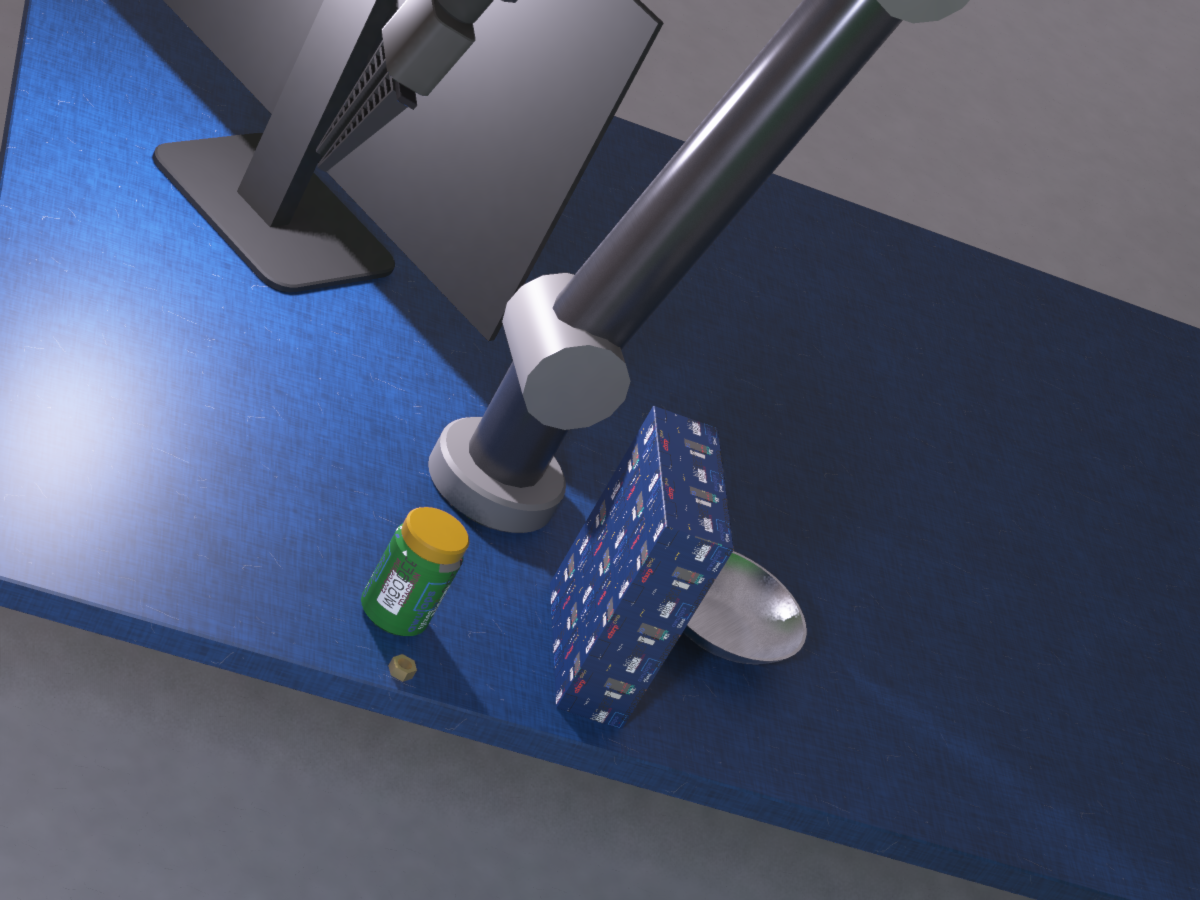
(1) Would you say the box at pixel [639, 567] sits under 1.7 m away from the camera?
1: No
2: Yes
Solution: 1: No
(2) How far away from the viewer does the bowl at pixel [748, 616] sit?
1: 2.65 m
2: 1.55 m
Solution: 1: 2.65 m
(3) What depth does the camera see the point at [430, 607] at?
1: 1.12 m
2: 2.39 m
3: 3.49 m
4: 1.64 m
Solution: 2: 2.39 m
(4) Distance of the point at [829, 22] from the lens?
1: 1.32 m
2: 2.34 m
Solution: 2: 2.34 m
(5) Say the depth of the jar at pixel [415, 572].
1: 2.36 m
2: 3.40 m
3: 4.89 m
Solution: 1: 2.36 m
(6) what is distance of the nut at pixel [402, 667] to the camera
1: 1.44 m
2: 2.38 m
Solution: 2: 2.38 m
(7) how far apart the nut at pixel [402, 667] and the jar at pixel [415, 572]
1: 0.05 m
2: 0.08 m
Solution: 2: 0.08 m
(8) Depth estimate for the point at [600, 710], please.
1: 0.66 m
2: 1.27 m
3: 2.43 m
4: 0.35 m
Solution: 3: 2.43 m
